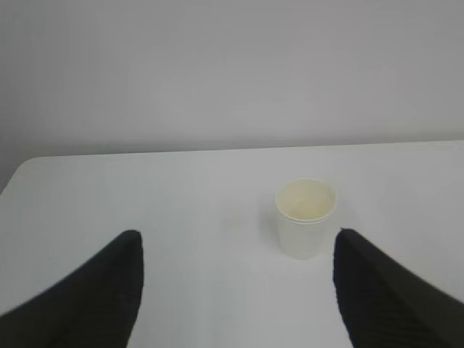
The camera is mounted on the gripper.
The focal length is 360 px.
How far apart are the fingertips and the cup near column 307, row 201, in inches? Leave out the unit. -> 14.1
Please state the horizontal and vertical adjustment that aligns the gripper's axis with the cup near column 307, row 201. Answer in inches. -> right 3.7, then down 5.6
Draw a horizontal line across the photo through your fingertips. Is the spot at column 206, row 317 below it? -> yes
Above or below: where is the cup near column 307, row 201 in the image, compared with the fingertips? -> above
